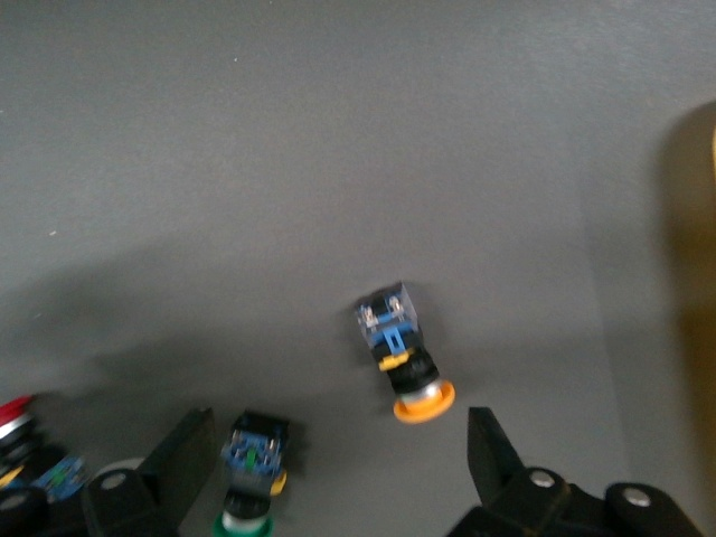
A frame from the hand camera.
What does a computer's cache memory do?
It keeps frequently used data close to the processor so that it can be reached faster.
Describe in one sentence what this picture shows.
Several push-button switches with colored caps lie on a plain grey surface, with black gripper fingers showing along the bottom edge.
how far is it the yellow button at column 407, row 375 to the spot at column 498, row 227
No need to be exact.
approx. 10 cm
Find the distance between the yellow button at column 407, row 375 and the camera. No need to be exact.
approx. 25 cm
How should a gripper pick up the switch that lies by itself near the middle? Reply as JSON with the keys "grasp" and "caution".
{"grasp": "Close the fingers gently across the sides of the black middle section", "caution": "Avoid squeezing hard on the clear plastic end"}
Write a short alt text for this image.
Small colored-cap push buttons scattered on a grey surface, seen from above a black gripper.
